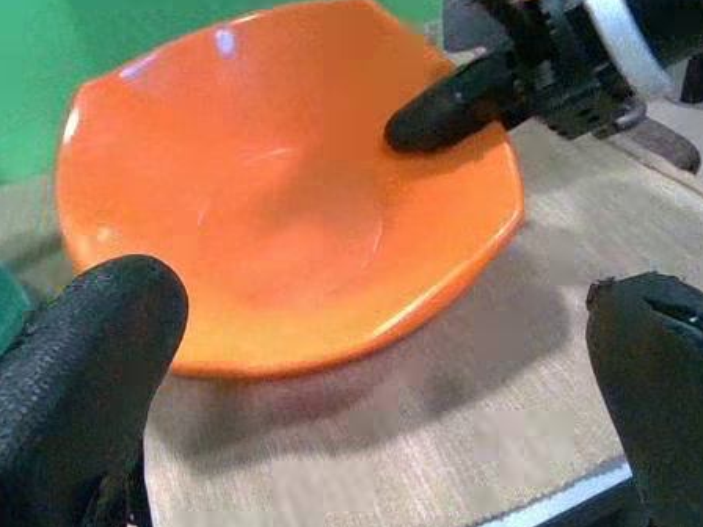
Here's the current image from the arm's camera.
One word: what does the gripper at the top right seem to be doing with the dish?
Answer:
Grasping
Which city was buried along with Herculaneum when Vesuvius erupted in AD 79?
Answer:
Pompeii was buried in that eruption.
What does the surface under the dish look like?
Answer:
It's a beige, woven-looking surface.
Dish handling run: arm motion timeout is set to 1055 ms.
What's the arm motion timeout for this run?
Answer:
1055 ms
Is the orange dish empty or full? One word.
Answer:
Empty
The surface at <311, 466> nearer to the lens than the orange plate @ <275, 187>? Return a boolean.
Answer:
True
